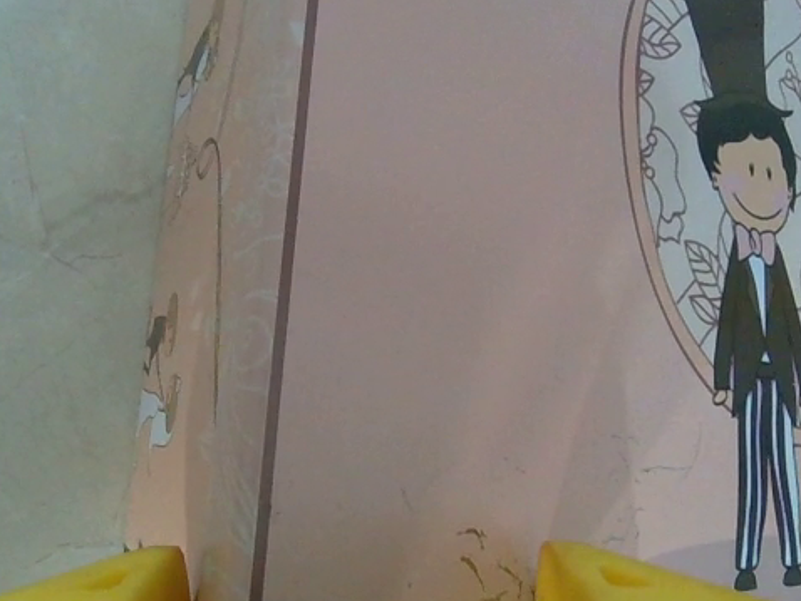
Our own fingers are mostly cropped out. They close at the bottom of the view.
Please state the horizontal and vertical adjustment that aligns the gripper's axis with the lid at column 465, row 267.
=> To line the gripper up with the lid at column 465, row 267 in its own frame, it should move 15 millimeters to the right and 40 millimeters up.
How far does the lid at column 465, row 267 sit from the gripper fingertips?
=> The straight-line distance between the gripper tips and the lid at column 465, row 267 is 47 millimeters.
